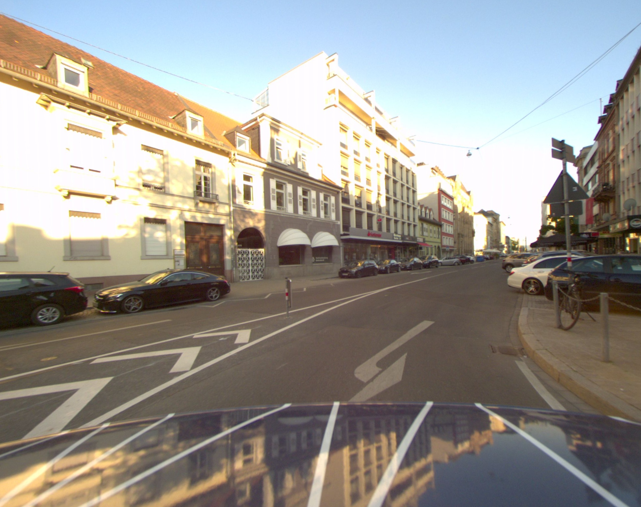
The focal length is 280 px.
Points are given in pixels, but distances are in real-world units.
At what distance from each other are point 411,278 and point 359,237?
9.32 m

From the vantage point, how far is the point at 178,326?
25.5 ft

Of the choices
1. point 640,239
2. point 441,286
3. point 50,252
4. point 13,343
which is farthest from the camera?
point 640,239

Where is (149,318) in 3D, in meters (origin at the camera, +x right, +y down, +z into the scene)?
(-5.53, 2.12, 9.31)

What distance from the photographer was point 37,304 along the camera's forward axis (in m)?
7.81

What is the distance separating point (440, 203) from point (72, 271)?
59.1 metres

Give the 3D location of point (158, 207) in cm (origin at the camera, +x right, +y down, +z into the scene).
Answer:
(-811, -228, 1465)

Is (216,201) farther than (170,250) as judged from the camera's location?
Yes

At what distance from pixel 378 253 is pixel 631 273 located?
3019 cm

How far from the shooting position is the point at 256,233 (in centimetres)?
2041

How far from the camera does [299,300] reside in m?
11.7

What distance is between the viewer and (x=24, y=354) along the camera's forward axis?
19.1ft

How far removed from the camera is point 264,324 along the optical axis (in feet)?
24.3

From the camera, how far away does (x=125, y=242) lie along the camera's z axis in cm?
1354

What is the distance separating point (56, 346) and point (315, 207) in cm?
1998

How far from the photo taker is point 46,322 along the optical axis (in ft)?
26.2

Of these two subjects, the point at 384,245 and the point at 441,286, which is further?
the point at 384,245

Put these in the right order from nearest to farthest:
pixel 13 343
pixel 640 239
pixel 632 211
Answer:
pixel 13 343, pixel 632 211, pixel 640 239

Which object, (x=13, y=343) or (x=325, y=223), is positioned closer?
(x=13, y=343)

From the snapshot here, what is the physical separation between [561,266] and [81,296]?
12966 millimetres

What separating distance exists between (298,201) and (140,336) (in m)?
17.4

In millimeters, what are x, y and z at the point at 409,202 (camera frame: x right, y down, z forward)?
(14747, -8379, 44580)

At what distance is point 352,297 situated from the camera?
1163cm
